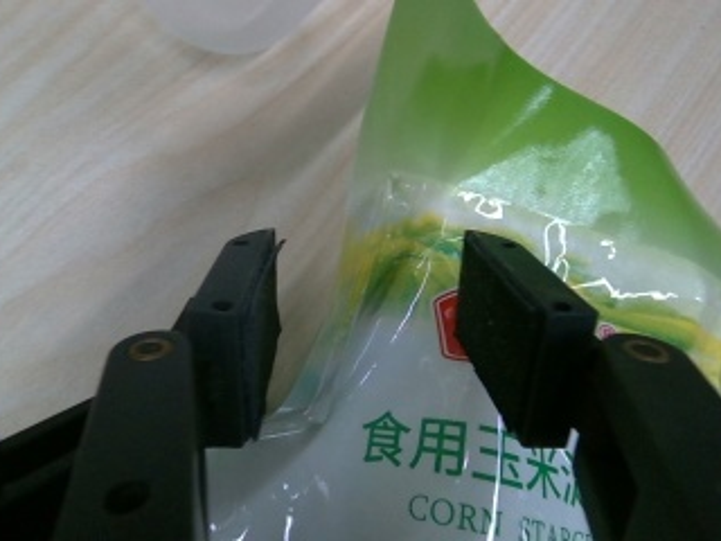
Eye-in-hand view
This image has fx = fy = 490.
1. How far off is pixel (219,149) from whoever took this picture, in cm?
12.9
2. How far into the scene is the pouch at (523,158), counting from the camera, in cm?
15.1
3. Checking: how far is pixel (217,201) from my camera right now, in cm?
12.6
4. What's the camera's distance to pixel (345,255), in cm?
12.5
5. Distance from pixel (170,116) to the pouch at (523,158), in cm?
10.3
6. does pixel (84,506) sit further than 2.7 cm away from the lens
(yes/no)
Yes
